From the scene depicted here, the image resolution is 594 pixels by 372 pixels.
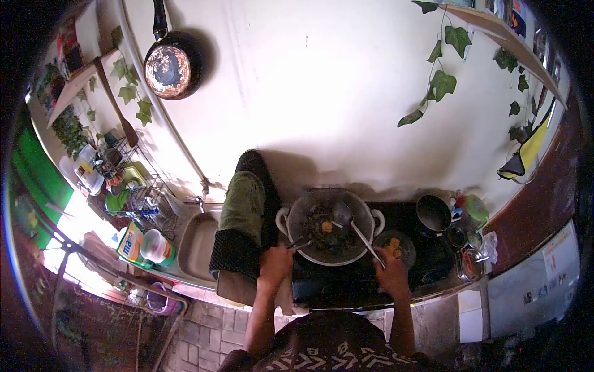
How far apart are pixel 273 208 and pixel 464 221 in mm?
923

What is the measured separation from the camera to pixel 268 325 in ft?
1.251

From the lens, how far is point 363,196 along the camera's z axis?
2.502 feet

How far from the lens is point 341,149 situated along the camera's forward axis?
641 mm

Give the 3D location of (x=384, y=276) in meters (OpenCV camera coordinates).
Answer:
(0.219, 0.220, 0.425)

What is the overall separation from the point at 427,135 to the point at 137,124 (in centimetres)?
111.7

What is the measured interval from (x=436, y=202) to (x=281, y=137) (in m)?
0.739

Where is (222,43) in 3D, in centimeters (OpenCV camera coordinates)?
(-18.7, -35.7, 32.9)

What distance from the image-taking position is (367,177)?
0.710m

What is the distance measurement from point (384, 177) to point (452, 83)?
1.569 ft

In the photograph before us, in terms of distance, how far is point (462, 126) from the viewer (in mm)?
533

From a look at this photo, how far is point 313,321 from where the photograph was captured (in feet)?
2.088

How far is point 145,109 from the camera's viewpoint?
1.478ft

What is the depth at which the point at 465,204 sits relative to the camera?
0.692 metres

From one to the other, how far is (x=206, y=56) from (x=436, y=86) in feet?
1.850

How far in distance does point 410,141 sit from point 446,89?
0.327m

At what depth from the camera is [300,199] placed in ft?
2.435

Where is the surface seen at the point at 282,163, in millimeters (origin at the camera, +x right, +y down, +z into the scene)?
(-60, -102, 669)
